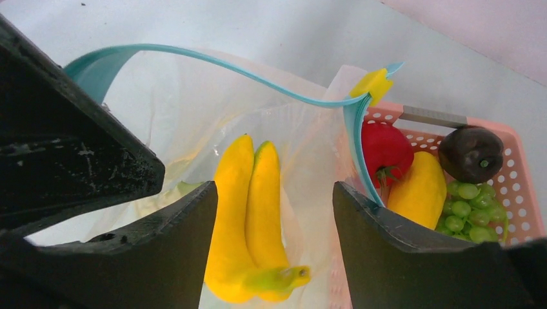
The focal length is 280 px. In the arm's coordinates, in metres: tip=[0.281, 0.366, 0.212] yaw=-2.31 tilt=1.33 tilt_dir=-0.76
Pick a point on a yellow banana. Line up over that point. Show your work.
Yellow banana: pixel (251, 206)
Going straight down, the gripper lands at: (267, 221)
Error right in the picture ≈ -0.013 m
Error up in the picture ≈ 0.013 m
Picture right, in the arm's axes = (cos(yaw), sin(yaw)) = (cos(-2.31), sin(-2.31)) = (-0.674, -0.739)
Picture up, in the arm's axes = (-sin(yaw), cos(yaw)) = (0.739, -0.674)
Move = error right × picture right + error up × picture up = -0.013 × (-0.674, -0.739) + 0.013 × (0.739, -0.674) = (0.018, 0.001) m
Goal = tip + move = (0.281, 0.366) + (0.018, 0.001) = (0.299, 0.367) m
Distance to move = √(0.018² + 0.001²) = 0.018 m
Lined up to begin with (within 0.02 m)? 0.018 < 0.02, so yes
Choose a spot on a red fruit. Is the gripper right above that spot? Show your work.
Red fruit: pixel (385, 151)
Going straight down, the gripper lands at: (267, 221)
Error right in the picture ≈ 0.134 m
Error up in the picture ≈ 0.089 m
Picture right, in the arm's axes = (cos(yaw), sin(yaw)) = (cos(-2.31), sin(-2.31)) = (-0.674, -0.739)
Picture up, in the arm's axes = (-sin(yaw), cos(yaw)) = (0.739, -0.674)
Move = error right × picture right + error up × picture up = 0.134 × (-0.674, -0.739) + 0.089 × (0.739, -0.674) = (-0.025, -0.159) m
Goal = tip + move = (0.281, 0.366) + (-0.025, -0.159) = (0.256, 0.207) m
Distance to move = √((-0.025)² + (-0.159)²) = 0.161 m
Lined up (within 0.02 m)? 0.161 ≥ 0.02, so no
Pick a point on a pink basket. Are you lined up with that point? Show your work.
Pink basket: pixel (509, 177)
Going straight down, the gripper lands at: (267, 221)
Error right in the picture ≈ 0.291 m
Error up in the picture ≈ 0.069 m
Picture right, in the arm's axes = (cos(yaw), sin(yaw)) = (cos(-2.31), sin(-2.31)) = (-0.674, -0.739)
Picture up, in the arm's axes = (-sin(yaw), cos(yaw)) = (0.739, -0.674)
Move = error right × picture right + error up × picture up = 0.291 × (-0.674, -0.739) + 0.069 × (0.739, -0.674) = (-0.145, -0.262) m
Goal = tip + move = (0.281, 0.366) + (-0.145, -0.262) = (0.136, 0.104) m
Distance to move = √((-0.145)² + (-0.262)²) = 0.299 m
Lined up (within 0.02 m)? 0.299 ≥ 0.02, so no
